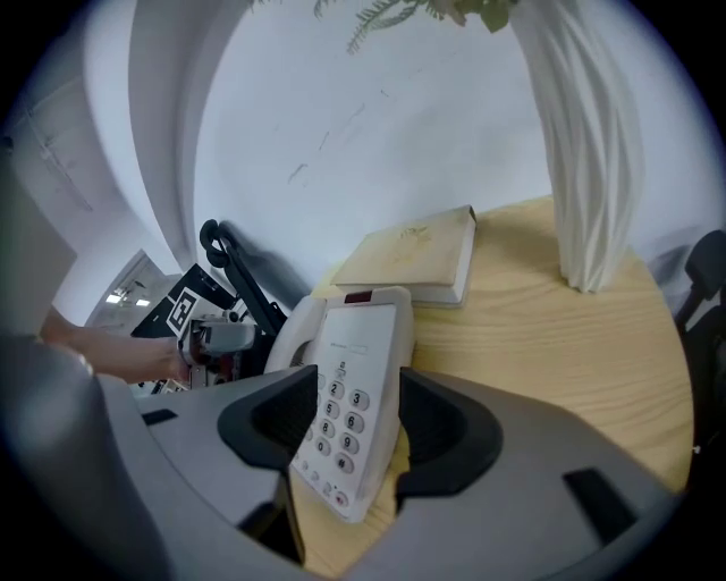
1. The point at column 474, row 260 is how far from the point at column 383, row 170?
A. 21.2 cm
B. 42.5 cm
A.
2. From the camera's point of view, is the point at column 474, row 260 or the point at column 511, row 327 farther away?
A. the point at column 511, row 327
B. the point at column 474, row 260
B.
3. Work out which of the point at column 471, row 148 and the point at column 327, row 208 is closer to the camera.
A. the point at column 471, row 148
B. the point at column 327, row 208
A.
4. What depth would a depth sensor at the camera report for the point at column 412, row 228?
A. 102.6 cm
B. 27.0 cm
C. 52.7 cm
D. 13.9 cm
B.
